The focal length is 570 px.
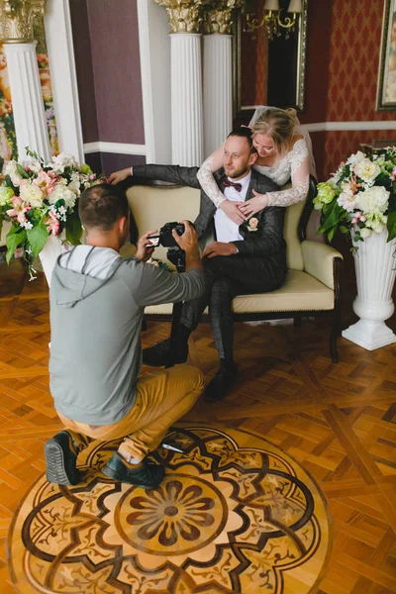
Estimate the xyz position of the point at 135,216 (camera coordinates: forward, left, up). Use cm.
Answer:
(390, 43, 55)

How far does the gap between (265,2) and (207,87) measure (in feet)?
6.45

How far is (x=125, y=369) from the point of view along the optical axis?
2.18 meters

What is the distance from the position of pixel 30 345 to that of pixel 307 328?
6.32 feet

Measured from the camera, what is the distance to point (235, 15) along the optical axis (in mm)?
5891

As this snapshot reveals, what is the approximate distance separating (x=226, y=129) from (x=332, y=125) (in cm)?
298

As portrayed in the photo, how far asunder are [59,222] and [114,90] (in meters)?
2.03

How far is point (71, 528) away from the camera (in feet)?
7.41

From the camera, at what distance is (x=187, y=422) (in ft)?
9.68

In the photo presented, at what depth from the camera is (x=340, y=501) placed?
7.73 feet

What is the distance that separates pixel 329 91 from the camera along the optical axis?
7.13m

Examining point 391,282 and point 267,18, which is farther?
point 267,18

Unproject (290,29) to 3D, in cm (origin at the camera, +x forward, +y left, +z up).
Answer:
(643, -104, 302)

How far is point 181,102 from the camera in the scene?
430 cm

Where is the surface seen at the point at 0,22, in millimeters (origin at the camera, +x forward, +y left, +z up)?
(4016, 1393, 1938)

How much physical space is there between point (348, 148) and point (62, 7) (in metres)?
4.23

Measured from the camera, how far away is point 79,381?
84.6 inches

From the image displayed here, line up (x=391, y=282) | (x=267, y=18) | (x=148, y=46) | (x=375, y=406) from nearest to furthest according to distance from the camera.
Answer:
(x=375, y=406) < (x=391, y=282) < (x=148, y=46) < (x=267, y=18)

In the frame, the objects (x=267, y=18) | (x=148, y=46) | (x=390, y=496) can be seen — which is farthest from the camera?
(x=267, y=18)

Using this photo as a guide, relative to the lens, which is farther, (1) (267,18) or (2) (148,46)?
(1) (267,18)

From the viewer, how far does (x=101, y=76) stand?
15.6 feet

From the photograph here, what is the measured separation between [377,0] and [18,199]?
5.56 m

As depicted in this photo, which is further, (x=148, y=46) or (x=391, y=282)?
(x=148, y=46)
